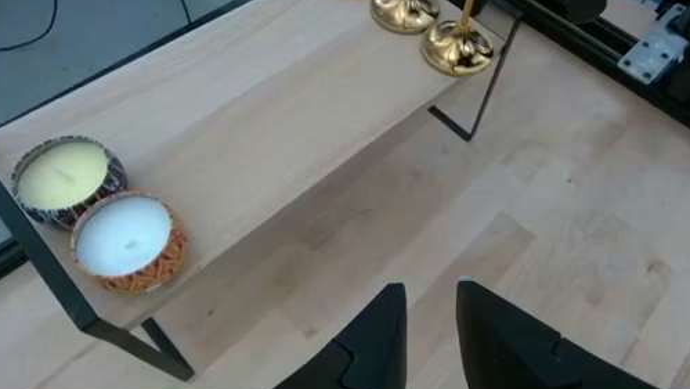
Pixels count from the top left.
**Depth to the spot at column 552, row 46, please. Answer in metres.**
I'd estimate 0.634 metres.

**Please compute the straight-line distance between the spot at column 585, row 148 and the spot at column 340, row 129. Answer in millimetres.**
I get 351 millimetres.

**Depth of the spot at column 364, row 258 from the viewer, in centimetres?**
I'd say 46.8 centimetres.

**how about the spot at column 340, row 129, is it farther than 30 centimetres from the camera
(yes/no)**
yes

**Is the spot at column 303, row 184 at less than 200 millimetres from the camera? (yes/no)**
no

